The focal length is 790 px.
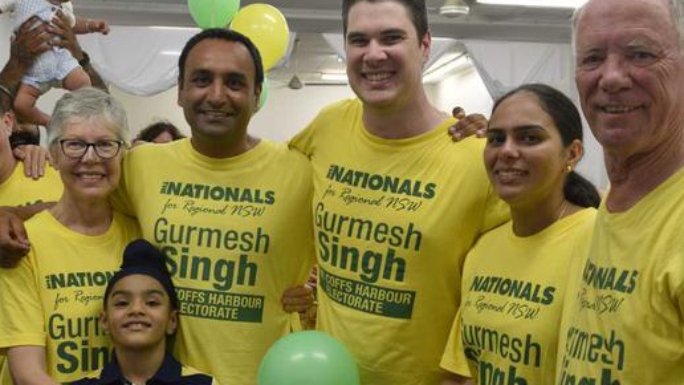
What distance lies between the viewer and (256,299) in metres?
2.30

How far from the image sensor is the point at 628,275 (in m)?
1.36

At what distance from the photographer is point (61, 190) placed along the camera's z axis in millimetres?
2736

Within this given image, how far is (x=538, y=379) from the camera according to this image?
5.89ft

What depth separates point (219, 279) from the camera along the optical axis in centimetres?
228

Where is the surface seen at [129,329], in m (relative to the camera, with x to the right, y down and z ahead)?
(-0.58, 0.37, 2.15)

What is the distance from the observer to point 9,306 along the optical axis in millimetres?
2176

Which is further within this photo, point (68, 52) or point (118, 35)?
point (118, 35)

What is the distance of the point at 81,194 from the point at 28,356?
1.51ft

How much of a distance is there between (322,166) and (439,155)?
0.37 metres

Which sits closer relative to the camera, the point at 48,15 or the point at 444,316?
the point at 444,316

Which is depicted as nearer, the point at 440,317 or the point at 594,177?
the point at 440,317

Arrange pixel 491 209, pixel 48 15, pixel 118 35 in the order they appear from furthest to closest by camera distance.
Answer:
pixel 118 35 → pixel 48 15 → pixel 491 209

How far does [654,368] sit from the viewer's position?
1.30 m

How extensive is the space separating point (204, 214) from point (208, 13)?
1962 millimetres

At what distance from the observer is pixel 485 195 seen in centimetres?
218

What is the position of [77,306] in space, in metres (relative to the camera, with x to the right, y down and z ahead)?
(-0.74, 0.32, 2.22)

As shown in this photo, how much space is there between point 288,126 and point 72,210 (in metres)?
14.9

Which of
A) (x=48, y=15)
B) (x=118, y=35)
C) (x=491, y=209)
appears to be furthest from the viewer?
(x=118, y=35)

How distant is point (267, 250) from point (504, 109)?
2.64 ft

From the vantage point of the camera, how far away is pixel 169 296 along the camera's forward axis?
88.5 inches

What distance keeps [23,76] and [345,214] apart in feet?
7.87

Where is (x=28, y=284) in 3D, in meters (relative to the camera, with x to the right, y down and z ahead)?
(-0.87, 0.25, 2.21)
